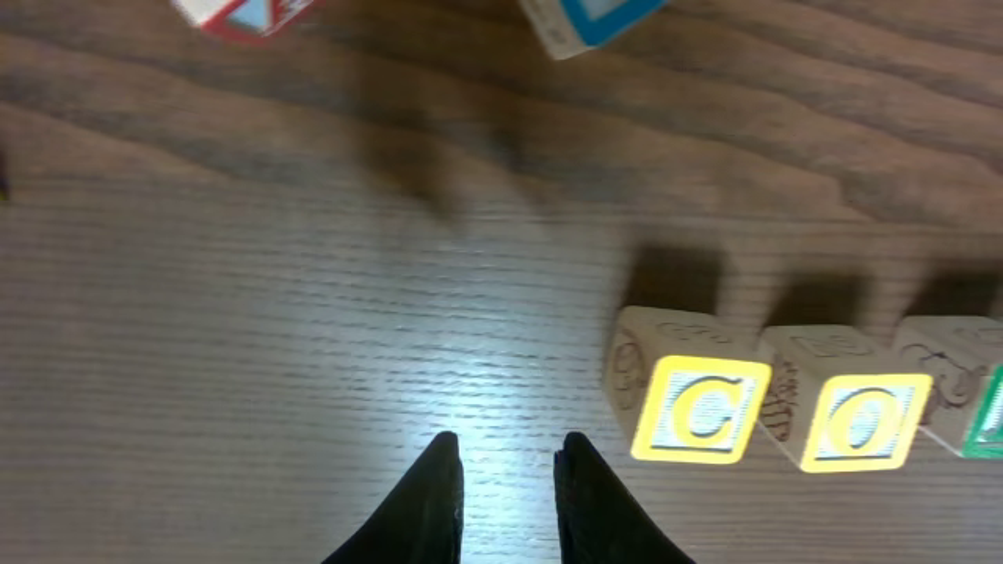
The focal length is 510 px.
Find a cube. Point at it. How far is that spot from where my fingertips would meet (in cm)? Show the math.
Where the fingertips would meet: pixel (499, 462), depth ≈ 9.5 cm
Cube: pixel (684, 378), depth ≈ 12.1 cm
Ahead = object depth - fingertip depth = 12.1 - 9.5 = 2.6 cm
Right of the fingertips ≈ 4.4 cm
Down from the fingertips ≈ -1.1 cm
Total distance = √(ahead² + right² + down²) = √(2.6² + 4.4² + (-1.1)²) = 5.2 cm
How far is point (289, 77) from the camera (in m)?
0.119
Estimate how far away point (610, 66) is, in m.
0.124
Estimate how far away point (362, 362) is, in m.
0.144
